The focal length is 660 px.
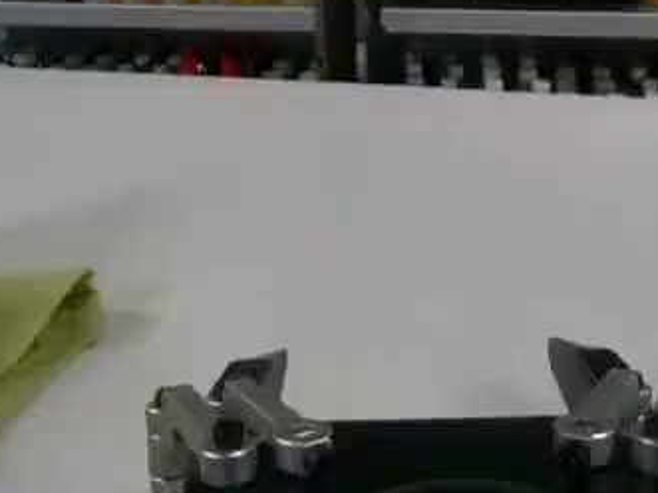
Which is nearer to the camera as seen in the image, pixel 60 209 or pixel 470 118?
pixel 60 209

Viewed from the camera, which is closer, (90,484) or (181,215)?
(90,484)

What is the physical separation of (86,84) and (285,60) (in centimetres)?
70.4

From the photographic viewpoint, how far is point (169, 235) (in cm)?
44.1

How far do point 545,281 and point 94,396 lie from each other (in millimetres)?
248

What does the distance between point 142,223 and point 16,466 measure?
19.2 cm

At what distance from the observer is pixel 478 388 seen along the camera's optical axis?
0.31m

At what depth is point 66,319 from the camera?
372mm

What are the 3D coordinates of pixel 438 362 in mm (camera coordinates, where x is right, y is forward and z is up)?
(56, 330, -58)

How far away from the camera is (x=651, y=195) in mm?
449

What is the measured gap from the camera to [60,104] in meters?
0.64

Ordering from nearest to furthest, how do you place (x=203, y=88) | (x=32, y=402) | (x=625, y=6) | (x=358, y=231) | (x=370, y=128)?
1. (x=32, y=402)
2. (x=358, y=231)
3. (x=370, y=128)
4. (x=203, y=88)
5. (x=625, y=6)

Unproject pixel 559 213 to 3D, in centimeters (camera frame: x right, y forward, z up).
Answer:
(15.8, 43.7, 2.2)

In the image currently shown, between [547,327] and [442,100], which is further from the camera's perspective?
[442,100]

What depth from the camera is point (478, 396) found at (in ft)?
1.01

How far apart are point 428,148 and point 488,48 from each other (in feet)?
2.74

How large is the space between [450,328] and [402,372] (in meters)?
0.04

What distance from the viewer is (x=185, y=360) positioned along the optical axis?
34.4 centimetres

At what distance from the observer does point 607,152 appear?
1.651 feet

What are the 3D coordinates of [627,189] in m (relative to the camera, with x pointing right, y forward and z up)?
(0.217, 0.456, 0.041)

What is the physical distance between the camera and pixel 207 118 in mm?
594

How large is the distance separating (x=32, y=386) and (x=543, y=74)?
3.676ft

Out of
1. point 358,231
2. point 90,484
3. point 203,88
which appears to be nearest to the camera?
point 90,484
